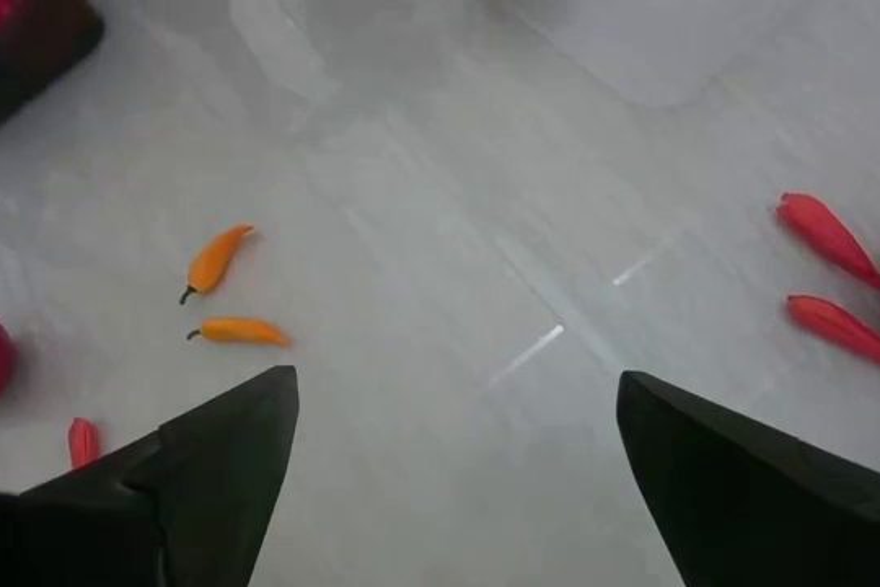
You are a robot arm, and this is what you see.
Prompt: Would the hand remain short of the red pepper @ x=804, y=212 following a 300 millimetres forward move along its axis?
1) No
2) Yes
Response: 1

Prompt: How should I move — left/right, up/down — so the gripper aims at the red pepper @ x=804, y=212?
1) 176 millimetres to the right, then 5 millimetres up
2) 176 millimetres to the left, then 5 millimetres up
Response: 1

